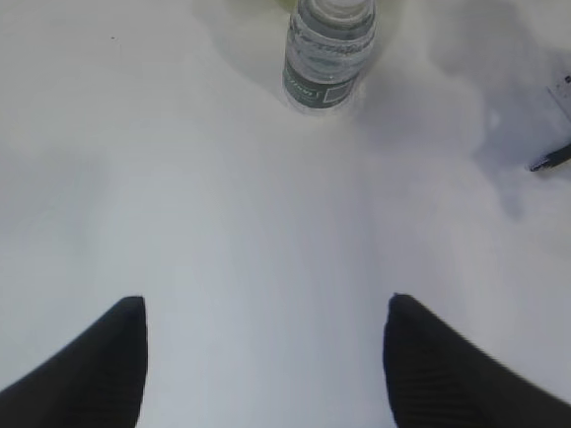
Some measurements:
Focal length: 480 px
Input: Which way should you move, and how far in each direction, so you point directly at the bottle?
A) right by 1.6 in, up by 2.8 in
B) right by 1.6 in, down by 2.8 in
C) left by 1.6 in, down by 2.8 in
D) left by 1.6 in, up by 2.8 in
Output: A)
Input: The black pen seen at (545, 164): nearer than 20 in to the end effector's fingertips?
A) No
B) Yes
Output: B)
Input: How far is it, along the gripper's heading, from the fingertips to the bottle?
A) 8.2 in
B) 22.6 in
C) 4.9 in
D) 13.6 in
Output: A)
